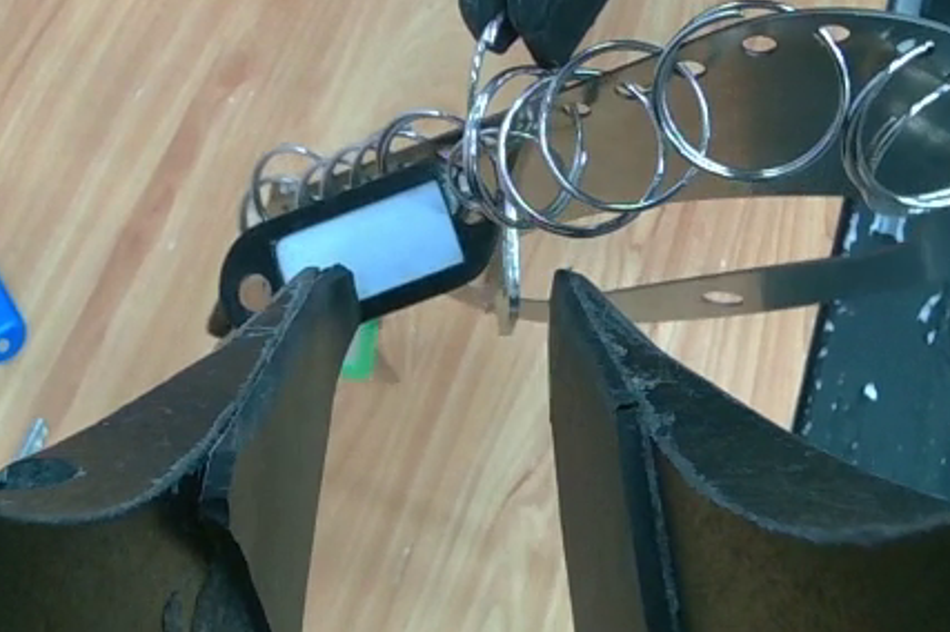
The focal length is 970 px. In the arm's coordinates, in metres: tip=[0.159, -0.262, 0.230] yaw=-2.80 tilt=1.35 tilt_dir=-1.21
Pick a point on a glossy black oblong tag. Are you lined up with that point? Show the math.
Glossy black oblong tag: at (381, 230)
Where the gripper would land if lowered vertically: (475, 497)
Error right in the picture ≈ -0.011 m
Error up in the picture ≈ 0.012 m
Picture right, in the arm's axes = (cos(yaw), sin(yaw)) = (cos(-2.80), sin(-2.80)) = (-0.942, -0.335)
Picture up, in the arm's axes = (-sin(yaw), cos(yaw)) = (0.335, -0.942)
Move = error right × picture right + error up × picture up = -0.011 × (-0.942, -0.335) + 0.012 × (0.335, -0.942) = (0.014, -0.008) m
Goal = tip + move = (0.159, -0.262) + (0.014, -0.008) = (0.173, -0.270) m
Distance to move = √(0.014² + (-0.008)²) = 0.016 m
Lined up (within 0.02 m)? 0.016 < 0.02, so yes
